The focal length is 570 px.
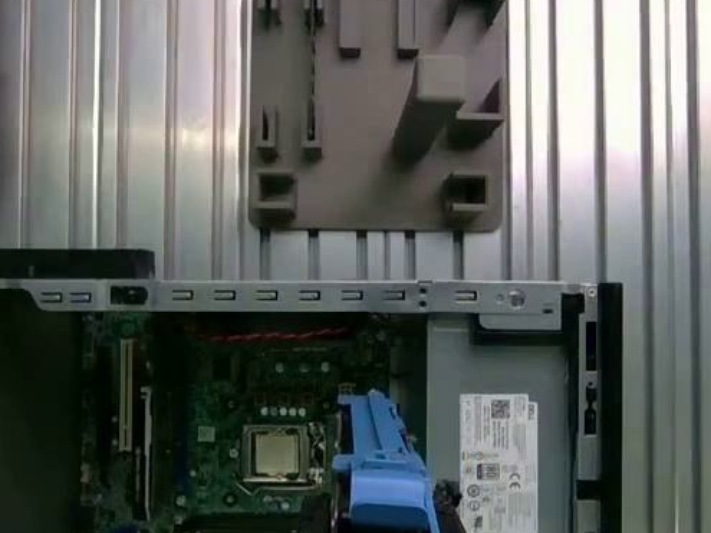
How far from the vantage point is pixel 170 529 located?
0.434 meters

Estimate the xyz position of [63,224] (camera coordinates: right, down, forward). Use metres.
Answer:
(-0.239, -0.034, 0.462)

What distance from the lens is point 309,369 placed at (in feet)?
1.446

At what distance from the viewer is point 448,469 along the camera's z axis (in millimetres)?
304

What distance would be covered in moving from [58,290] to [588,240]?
39.3cm

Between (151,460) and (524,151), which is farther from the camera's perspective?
(524,151)

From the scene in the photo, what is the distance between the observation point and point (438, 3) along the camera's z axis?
0.474 m

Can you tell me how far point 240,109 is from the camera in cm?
47.2

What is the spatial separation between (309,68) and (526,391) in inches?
12.12

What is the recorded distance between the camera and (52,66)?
472 millimetres

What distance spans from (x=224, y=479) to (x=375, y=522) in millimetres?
349

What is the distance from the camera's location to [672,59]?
0.486 m

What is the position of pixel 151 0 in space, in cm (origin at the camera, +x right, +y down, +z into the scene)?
(-17.0, -22.1, 47.8)

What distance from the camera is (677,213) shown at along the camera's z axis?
476 millimetres

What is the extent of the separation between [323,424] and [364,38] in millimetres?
313

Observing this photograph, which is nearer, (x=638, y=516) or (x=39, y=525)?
(x=39, y=525)

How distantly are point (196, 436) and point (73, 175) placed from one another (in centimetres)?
23.6

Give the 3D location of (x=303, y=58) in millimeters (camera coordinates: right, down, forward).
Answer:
(-42, -169, 468)

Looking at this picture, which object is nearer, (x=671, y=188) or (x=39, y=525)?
(x=39, y=525)

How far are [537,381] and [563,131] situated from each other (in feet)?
0.837

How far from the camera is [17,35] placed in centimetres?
47.3
